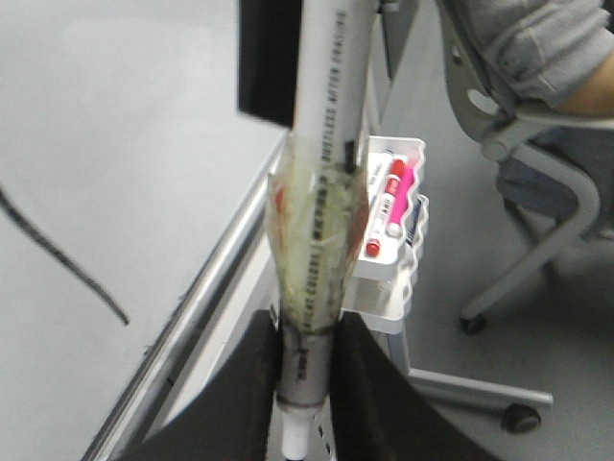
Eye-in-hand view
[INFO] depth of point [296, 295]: 0.11 m
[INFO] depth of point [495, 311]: 1.17 m
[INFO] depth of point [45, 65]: 0.18 m
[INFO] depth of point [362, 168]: 0.10 m
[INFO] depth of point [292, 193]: 0.10 m
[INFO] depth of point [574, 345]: 1.07 m
